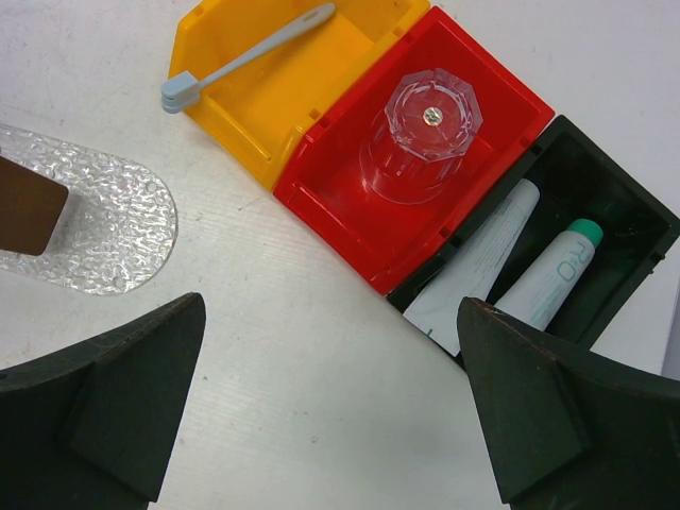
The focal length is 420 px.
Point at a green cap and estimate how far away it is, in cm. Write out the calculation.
Location: (587, 227)
Edge pixels: (573, 222), (601, 238)
Apparent size = sqrt((601 - 573)^2 + (238 - 222)^2) = 32 px
Actual size ≈ 2.5 cm
Distance from the camera = focal length * actual size / apparent size = 420 * 2.5 / 32 = 32.8 cm
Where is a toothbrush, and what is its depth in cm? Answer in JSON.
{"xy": [181, 92], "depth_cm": 30.1}
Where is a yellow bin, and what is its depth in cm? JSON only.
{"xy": [260, 108], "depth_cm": 36.9}
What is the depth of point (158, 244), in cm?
35.3
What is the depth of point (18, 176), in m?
0.288
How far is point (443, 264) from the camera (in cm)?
28.6
